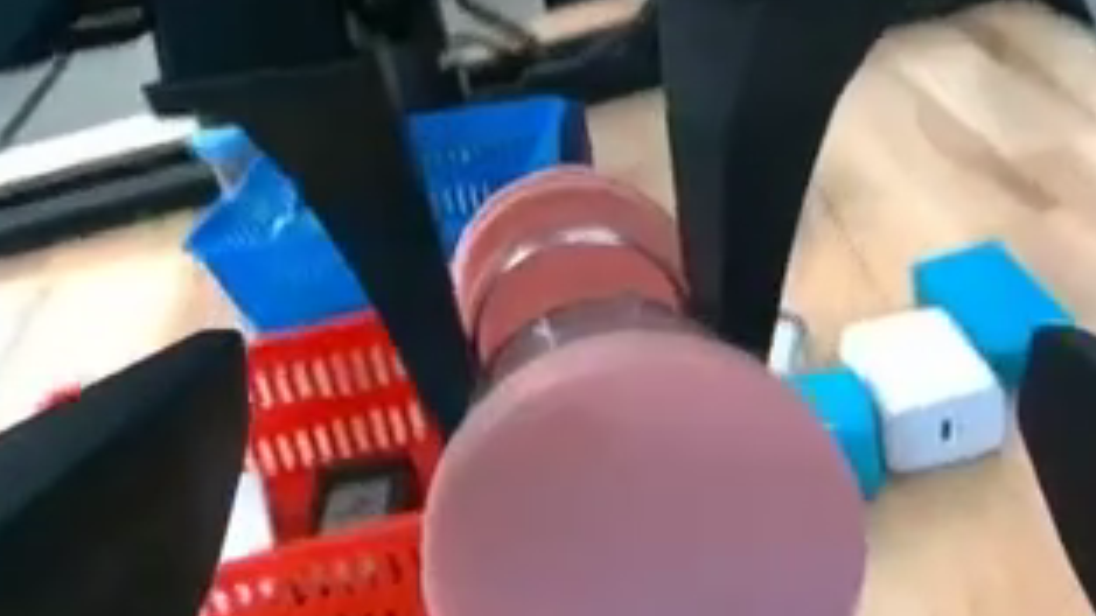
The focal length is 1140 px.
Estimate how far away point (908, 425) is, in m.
0.34
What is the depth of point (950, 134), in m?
0.53
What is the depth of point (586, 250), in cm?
16.5
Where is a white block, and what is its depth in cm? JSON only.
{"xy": [905, 351], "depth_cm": 35.8}
